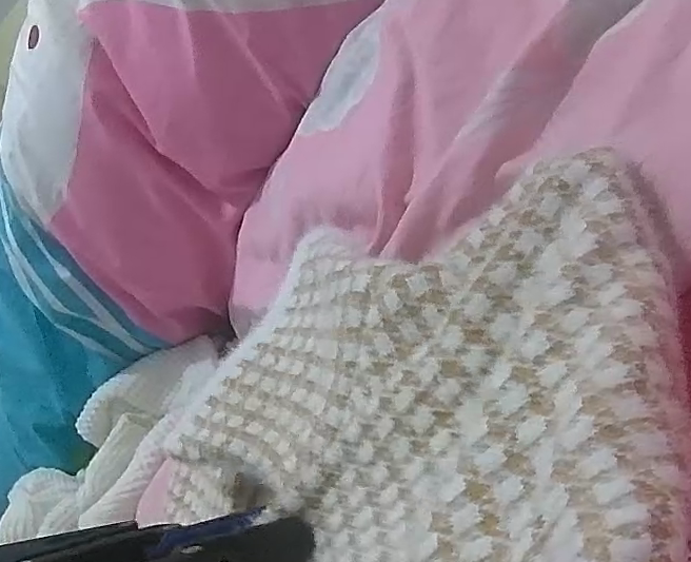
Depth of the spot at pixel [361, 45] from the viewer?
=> about 45.8 cm
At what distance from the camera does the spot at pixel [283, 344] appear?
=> about 35.4 cm
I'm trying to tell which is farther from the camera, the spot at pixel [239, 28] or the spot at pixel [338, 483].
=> the spot at pixel [239, 28]
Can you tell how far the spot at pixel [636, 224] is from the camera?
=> about 21.9 cm
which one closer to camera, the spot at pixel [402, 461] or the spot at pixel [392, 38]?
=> the spot at pixel [402, 461]
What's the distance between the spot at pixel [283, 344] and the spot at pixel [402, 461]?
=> about 11.5 cm
